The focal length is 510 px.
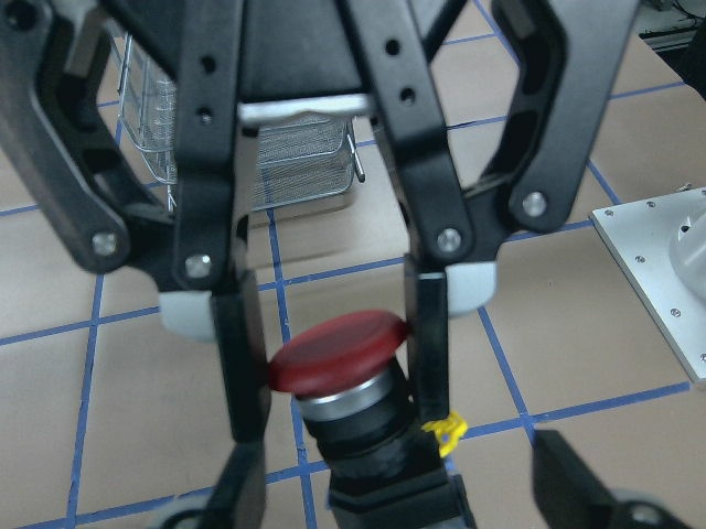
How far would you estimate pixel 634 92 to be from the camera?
848 millimetres

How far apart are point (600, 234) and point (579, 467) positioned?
0.62 meters

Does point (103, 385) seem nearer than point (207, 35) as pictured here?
No

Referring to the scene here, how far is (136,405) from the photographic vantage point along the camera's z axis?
58.1 centimetres

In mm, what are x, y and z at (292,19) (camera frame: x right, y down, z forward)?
(-13, -52, 108)

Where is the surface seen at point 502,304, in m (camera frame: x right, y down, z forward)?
(0.179, 0.047, 0.627)

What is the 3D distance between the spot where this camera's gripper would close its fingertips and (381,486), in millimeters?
14

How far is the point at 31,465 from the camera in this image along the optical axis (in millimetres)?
548

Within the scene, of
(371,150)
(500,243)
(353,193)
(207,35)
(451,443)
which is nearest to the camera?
(207,35)

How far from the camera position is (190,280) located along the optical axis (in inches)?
4.88

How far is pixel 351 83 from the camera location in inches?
4.45

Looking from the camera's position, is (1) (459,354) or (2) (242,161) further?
(1) (459,354)

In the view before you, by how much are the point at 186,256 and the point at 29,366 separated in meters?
0.62

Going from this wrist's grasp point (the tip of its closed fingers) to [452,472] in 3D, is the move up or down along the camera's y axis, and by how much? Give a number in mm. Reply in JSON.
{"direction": "down", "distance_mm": 151}

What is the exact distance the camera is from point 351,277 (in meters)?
0.67

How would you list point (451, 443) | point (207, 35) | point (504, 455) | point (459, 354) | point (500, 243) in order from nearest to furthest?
1. point (207, 35)
2. point (500, 243)
3. point (451, 443)
4. point (504, 455)
5. point (459, 354)

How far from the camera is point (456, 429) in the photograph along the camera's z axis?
16.6 centimetres

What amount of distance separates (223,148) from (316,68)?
0.087ft

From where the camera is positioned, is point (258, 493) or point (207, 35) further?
point (258, 493)

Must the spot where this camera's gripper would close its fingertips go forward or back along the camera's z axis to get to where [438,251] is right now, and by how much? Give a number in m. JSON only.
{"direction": "back", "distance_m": 0.036}

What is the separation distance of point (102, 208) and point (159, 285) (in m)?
0.02

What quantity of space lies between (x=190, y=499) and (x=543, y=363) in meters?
0.41

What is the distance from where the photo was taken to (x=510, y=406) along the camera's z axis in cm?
55.3

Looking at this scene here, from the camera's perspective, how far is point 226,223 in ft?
0.40

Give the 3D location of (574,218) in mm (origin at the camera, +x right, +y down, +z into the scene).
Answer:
(298, -65, 699)

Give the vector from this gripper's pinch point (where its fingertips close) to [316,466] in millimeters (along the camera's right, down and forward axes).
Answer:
(-54, 150, 368)
